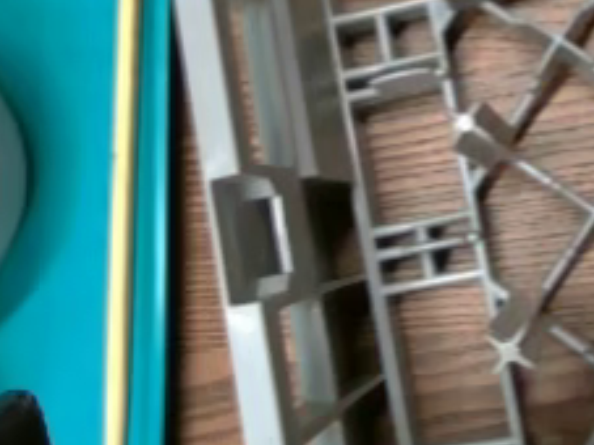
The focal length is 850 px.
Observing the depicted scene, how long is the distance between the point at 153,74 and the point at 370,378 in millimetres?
132

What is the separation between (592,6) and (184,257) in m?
0.166

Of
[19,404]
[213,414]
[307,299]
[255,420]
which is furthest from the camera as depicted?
[213,414]

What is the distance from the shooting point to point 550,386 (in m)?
0.273

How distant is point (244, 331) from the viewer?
20.0 cm

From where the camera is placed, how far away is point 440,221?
274mm

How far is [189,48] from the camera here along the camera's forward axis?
0.671ft

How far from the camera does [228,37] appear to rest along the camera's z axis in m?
0.209

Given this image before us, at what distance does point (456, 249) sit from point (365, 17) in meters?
0.083

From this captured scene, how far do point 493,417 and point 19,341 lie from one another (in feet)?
0.571

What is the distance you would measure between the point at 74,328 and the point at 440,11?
17.3 cm

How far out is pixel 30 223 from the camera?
0.335 metres

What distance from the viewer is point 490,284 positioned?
26.6 centimetres

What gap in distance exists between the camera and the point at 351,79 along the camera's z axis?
0.925ft

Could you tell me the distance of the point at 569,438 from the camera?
0.271 m

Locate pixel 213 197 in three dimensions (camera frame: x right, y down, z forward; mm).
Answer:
(-18, -6, 202)

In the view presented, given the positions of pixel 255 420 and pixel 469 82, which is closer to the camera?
pixel 255 420

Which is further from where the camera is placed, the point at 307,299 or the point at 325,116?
the point at 325,116

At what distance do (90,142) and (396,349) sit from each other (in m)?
0.137

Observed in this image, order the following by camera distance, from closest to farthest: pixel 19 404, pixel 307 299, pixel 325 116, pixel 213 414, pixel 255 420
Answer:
pixel 19 404, pixel 255 420, pixel 307 299, pixel 325 116, pixel 213 414

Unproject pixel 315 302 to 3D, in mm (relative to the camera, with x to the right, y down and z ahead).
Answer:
(6, 21, 231)

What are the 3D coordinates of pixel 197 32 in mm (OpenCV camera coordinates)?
(-23, -45, 204)

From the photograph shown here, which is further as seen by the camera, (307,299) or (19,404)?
(307,299)
